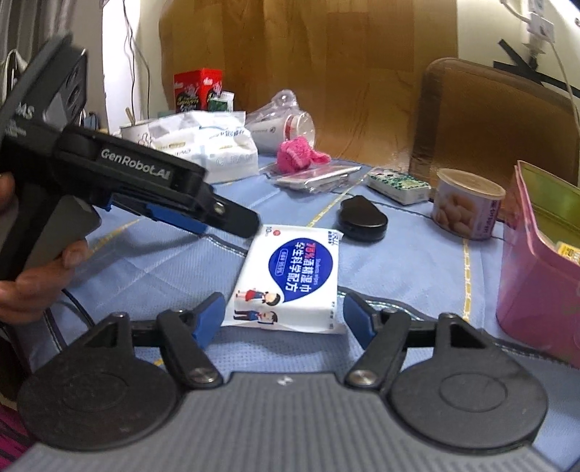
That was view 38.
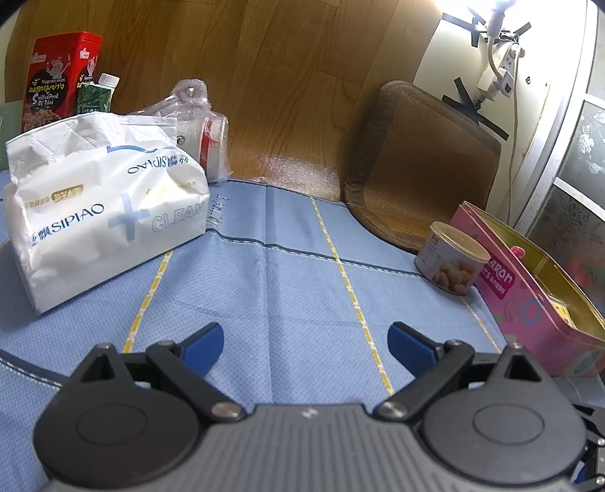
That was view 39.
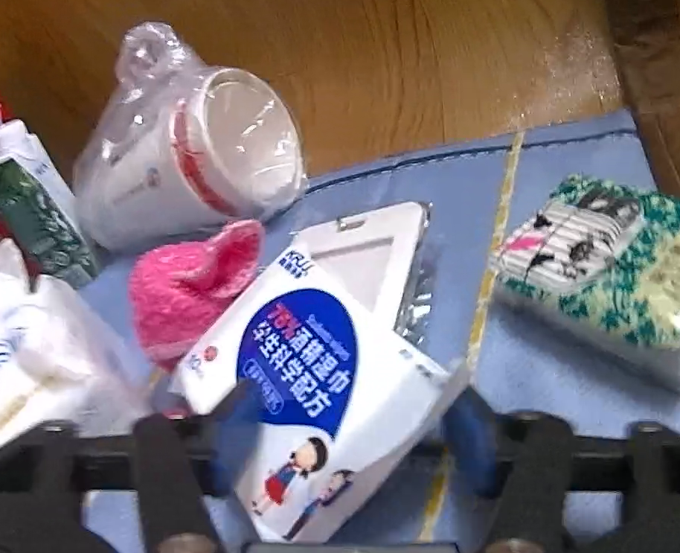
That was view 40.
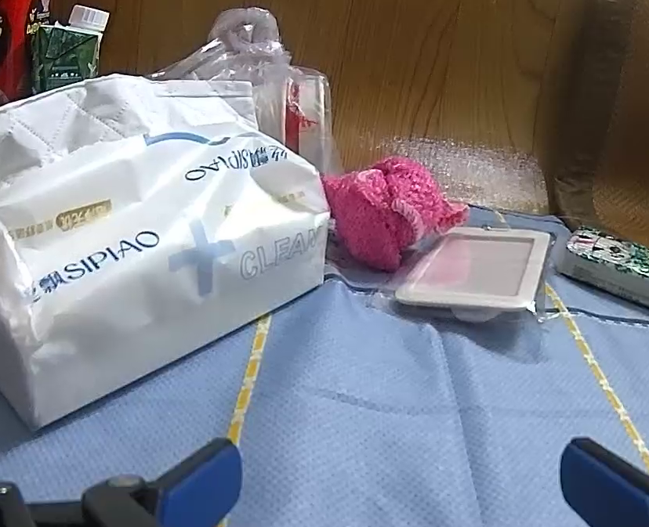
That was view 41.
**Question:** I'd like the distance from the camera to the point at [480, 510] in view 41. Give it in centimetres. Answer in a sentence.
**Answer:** The camera sees the point at [480, 510] in view 41 at a depth of 17.1 centimeters.

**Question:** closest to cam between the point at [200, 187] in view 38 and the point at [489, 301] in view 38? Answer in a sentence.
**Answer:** Of the point at [200, 187] in view 38 and the point at [489, 301] in view 38, nearest the camera position is the point at [200, 187] in view 38.

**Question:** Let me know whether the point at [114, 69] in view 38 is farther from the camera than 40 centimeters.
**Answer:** yep

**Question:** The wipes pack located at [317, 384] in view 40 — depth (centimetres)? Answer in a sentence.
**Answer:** The wipes pack located at [317, 384] in view 40 appears at a camera distance of 16.5 centimeters.

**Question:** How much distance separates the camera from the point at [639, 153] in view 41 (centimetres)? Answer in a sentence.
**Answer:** The point at [639, 153] in view 41 appears at a camera distance of 47.6 centimeters.

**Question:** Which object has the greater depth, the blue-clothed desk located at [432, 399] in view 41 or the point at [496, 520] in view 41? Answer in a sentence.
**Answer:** When the blue-clothed desk located at [432, 399] in view 41 and the point at [496, 520] in view 41 are compared by camera distance, the farther is the blue-clothed desk located at [432, 399] in view 41.

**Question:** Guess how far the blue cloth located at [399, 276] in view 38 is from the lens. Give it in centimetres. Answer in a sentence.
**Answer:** The range from the camera to the blue cloth located at [399, 276] in view 38 is 20.3 centimeters.

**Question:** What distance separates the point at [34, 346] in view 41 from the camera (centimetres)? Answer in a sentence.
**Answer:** Looking through the camera, the point at [34, 346] in view 41 is about 16.8 centimeters away.

